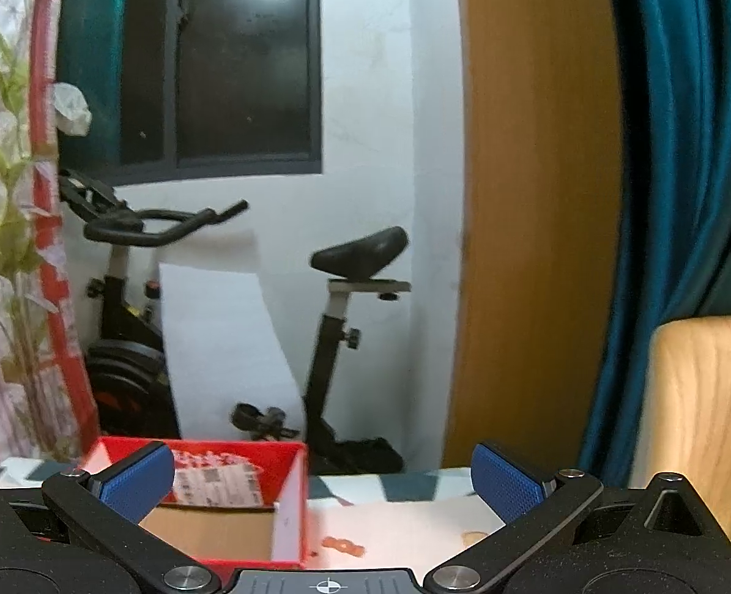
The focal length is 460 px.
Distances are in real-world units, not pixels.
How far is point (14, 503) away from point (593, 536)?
0.415ft

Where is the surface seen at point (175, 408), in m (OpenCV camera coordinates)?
(-0.505, 0.294, 1.117)

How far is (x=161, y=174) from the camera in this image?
1.382 metres

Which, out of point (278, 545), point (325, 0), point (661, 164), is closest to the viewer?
point (278, 545)

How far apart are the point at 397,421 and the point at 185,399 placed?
76.8 centimetres

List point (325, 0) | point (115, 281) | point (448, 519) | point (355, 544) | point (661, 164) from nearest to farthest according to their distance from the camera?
point (355, 544), point (448, 519), point (661, 164), point (115, 281), point (325, 0)

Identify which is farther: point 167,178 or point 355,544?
point 167,178

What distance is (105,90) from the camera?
4.492 feet

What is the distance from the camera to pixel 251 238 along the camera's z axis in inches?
52.97

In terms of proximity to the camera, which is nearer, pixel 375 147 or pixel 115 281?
pixel 115 281

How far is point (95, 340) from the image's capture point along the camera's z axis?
3.608ft

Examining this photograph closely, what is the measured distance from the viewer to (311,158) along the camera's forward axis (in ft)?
4.644

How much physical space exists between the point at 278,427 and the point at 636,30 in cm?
115.8

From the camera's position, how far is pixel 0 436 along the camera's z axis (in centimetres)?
64.2

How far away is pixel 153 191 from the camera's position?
1298 mm

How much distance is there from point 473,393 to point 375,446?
719mm

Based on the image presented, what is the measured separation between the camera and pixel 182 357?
3.497 feet

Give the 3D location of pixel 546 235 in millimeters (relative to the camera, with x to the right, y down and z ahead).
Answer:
(336, -118, 797)

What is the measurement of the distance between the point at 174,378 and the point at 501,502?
3.474ft

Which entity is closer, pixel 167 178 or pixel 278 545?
pixel 278 545

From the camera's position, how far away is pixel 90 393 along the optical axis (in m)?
1.000

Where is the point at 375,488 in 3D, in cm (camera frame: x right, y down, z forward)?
(2.0, 30.7, 69.3)

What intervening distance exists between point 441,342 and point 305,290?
1.703ft
